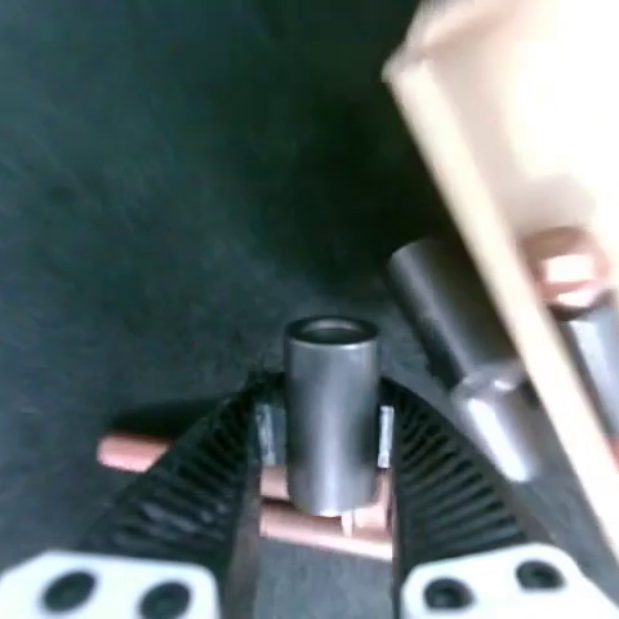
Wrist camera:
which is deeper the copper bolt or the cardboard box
Between the copper bolt and the cardboard box, the greater distance from the camera belongs to the copper bolt.
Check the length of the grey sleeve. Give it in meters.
The length of the grey sleeve is about 0.042 m.
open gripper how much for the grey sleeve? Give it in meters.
Width-wise, the grey sleeve comes in at 0.019 m.
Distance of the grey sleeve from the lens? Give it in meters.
The distance between the lens and the grey sleeve is 0.118 m.
